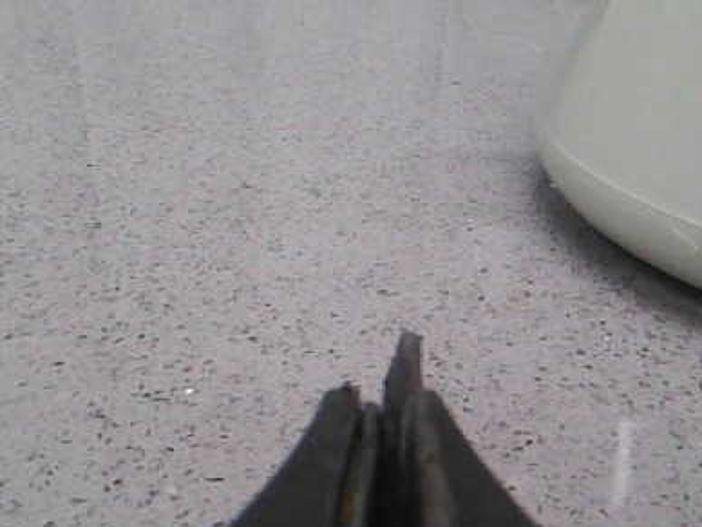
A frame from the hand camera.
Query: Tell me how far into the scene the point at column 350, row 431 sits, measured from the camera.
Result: Approximately 110 mm
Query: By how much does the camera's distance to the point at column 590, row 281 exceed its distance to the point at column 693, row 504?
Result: Approximately 97 mm
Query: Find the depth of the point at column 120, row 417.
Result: Approximately 235 mm
